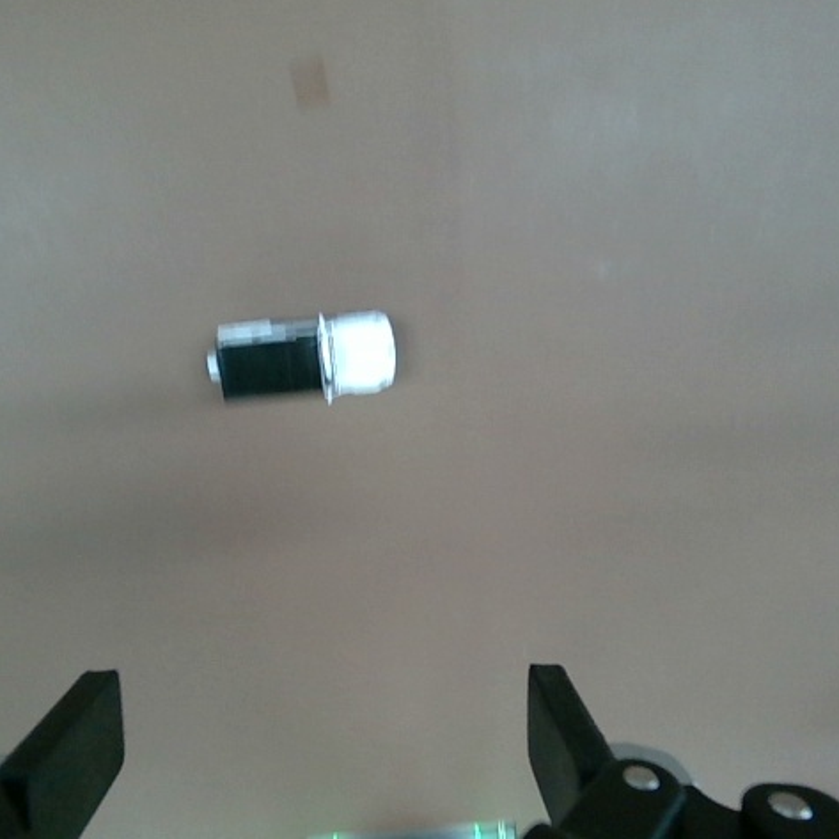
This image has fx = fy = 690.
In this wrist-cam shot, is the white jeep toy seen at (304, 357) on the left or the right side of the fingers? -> left
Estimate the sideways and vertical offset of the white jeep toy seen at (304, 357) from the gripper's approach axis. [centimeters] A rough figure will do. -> left 4 cm, then up 8 cm
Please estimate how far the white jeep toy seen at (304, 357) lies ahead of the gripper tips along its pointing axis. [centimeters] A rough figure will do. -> 33 cm
